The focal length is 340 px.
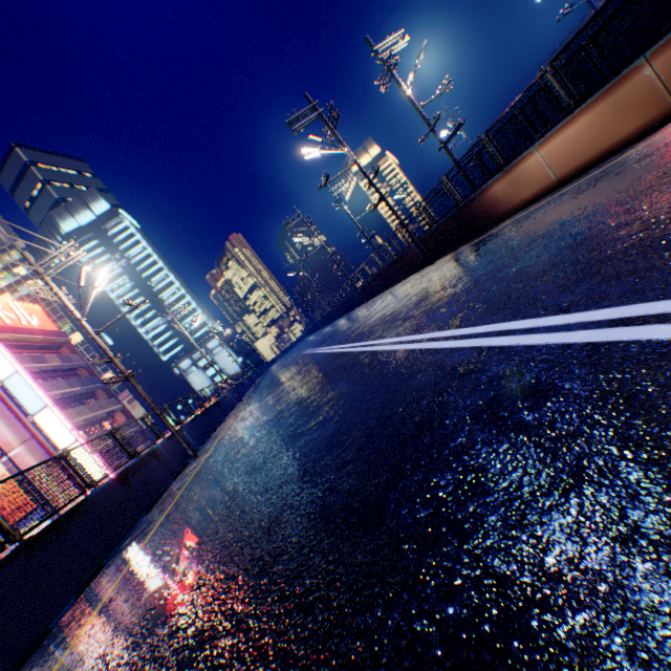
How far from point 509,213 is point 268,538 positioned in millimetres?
11981

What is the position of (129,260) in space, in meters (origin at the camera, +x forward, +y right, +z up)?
(75.25, -46.21, 16.81)

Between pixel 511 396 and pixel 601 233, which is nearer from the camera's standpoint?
pixel 511 396

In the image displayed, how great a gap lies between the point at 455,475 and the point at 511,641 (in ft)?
2.93

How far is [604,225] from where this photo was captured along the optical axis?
3945 millimetres

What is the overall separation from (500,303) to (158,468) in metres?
11.7

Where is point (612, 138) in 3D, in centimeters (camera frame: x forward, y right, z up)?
(758, 626, 444)

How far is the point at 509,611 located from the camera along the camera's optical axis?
1.15 meters

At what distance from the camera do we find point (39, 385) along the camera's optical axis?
28.7 metres

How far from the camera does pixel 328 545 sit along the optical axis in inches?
86.3

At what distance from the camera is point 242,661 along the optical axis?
182 centimetres

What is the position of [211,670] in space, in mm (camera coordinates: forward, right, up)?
(1923, -712, -1920)

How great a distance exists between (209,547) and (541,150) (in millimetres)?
11373

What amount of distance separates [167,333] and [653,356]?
83979 millimetres

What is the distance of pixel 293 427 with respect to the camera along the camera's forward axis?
6008 millimetres

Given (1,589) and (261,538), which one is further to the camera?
(1,589)

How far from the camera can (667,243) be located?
259cm

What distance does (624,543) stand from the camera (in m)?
1.10

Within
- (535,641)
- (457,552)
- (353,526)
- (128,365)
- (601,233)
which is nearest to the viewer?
(535,641)

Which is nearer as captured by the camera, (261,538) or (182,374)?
(261,538)

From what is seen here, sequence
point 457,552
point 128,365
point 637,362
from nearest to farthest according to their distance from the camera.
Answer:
point 457,552
point 637,362
point 128,365

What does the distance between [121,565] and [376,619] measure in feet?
21.1

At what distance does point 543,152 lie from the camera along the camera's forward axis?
9.00 meters
